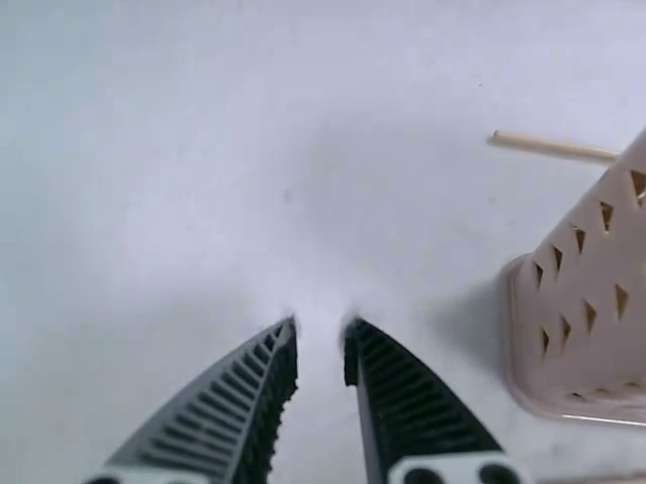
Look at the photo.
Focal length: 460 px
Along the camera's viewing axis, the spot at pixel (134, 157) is 228 millimetres out.
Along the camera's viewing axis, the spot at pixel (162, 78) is 244 millimetres out.
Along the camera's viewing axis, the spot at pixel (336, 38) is 258 millimetres out.
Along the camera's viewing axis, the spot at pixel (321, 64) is 252 millimetres out.
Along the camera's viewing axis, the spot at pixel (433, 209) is 223 millimetres out.
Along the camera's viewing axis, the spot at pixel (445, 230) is 219 millimetres out.
